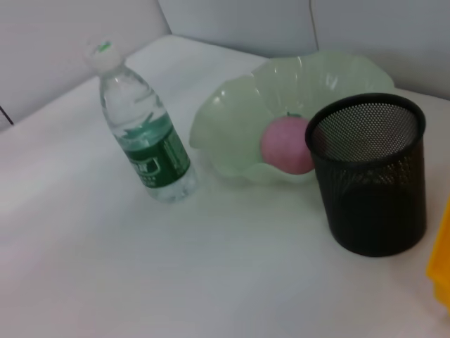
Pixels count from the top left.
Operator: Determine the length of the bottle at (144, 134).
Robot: 17.9cm
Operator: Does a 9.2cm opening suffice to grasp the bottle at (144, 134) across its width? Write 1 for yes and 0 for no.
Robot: 1
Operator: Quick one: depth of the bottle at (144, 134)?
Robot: 41.8cm
